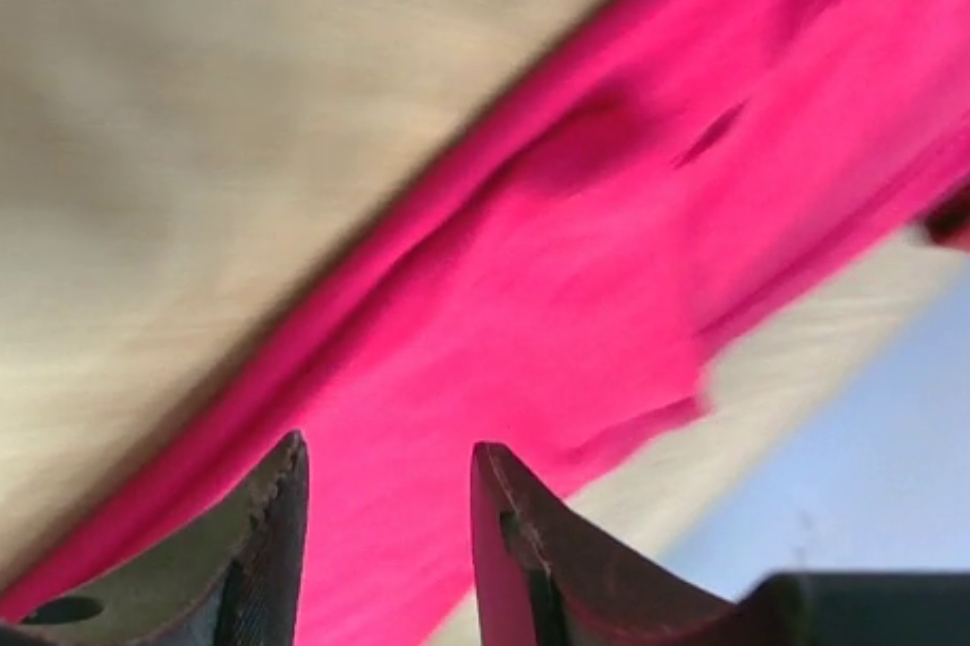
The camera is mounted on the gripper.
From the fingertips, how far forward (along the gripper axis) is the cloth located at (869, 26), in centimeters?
11.9 centimeters
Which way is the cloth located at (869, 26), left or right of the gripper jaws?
right
